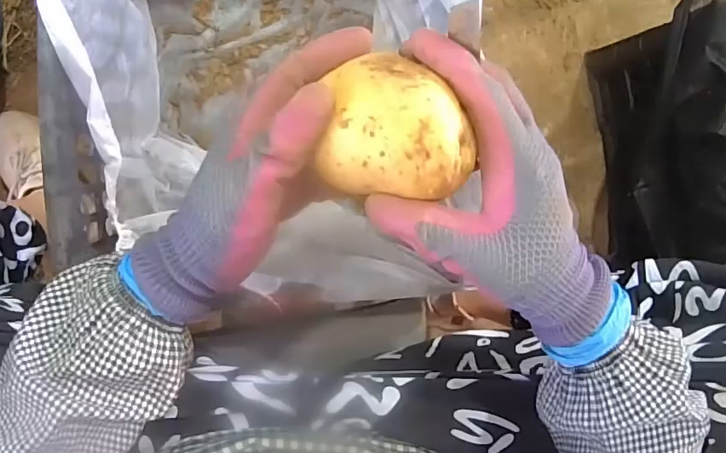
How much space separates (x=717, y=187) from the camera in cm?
43.8

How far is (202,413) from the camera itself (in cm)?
35.0

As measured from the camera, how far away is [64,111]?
0.354 meters

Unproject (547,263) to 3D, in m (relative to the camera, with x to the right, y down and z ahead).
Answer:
(0.094, 0.019, 0.255)

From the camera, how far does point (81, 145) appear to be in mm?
381

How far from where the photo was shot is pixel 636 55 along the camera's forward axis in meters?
0.590

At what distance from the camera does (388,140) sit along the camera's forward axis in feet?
0.752

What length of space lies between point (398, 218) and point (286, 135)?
2.54 inches

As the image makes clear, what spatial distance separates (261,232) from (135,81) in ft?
1.140

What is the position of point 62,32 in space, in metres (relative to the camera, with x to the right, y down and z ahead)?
(-0.231, -0.150, 0.339)

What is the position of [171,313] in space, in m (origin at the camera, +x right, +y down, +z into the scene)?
(-0.100, 0.046, 0.262)

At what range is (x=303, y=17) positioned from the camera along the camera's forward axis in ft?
1.988

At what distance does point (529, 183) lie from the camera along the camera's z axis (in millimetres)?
249

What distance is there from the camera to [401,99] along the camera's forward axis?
22.8 centimetres
